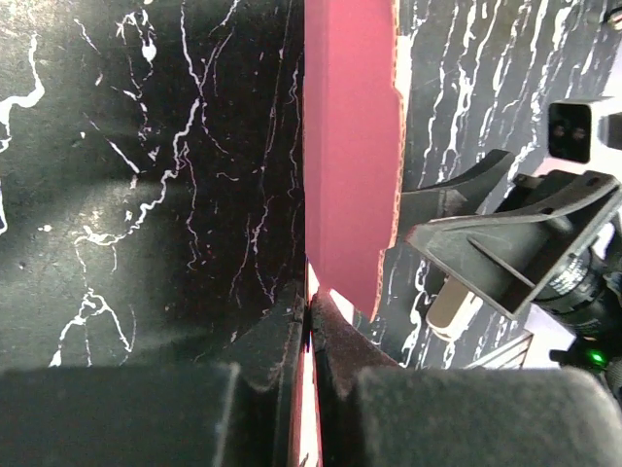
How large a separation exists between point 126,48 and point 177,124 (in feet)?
0.12

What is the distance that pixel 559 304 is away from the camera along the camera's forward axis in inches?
11.65

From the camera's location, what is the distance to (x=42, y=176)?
6.25 inches

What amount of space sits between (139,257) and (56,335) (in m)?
0.05

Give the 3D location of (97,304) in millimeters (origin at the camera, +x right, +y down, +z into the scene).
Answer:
(-96, 32, 189)

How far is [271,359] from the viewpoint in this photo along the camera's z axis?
78mm

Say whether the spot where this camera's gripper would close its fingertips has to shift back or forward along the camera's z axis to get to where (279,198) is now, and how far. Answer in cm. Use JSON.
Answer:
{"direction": "forward", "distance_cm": 9.4}

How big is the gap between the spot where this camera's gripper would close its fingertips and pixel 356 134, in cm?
7.6

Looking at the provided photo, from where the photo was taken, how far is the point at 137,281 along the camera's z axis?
199 mm

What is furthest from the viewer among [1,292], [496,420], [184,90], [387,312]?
[387,312]

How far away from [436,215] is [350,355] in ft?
0.82

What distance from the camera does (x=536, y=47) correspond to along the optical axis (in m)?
0.41

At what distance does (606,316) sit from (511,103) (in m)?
0.22

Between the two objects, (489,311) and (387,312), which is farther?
(489,311)

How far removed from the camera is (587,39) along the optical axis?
19.64 inches

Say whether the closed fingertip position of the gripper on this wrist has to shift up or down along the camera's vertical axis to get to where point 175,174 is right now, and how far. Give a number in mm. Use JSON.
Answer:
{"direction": "up", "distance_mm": 46}

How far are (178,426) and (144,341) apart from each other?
0.654 ft

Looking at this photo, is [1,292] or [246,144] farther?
[246,144]

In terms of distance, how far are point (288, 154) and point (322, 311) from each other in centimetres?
14.5

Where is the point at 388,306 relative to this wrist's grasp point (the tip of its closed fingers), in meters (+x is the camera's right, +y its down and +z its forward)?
(0.069, 0.045, 0.219)

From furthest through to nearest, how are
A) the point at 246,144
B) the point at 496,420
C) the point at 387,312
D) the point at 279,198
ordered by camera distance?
the point at 387,312
the point at 279,198
the point at 246,144
the point at 496,420

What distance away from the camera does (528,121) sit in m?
0.45

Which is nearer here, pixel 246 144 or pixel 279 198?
pixel 246 144

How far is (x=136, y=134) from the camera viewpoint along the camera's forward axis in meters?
0.18

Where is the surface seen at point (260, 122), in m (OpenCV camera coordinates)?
(-0.026, -0.058, 0.219)

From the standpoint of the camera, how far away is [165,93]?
0.594ft

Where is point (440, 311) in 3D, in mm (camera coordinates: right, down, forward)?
(129, 78, 417)
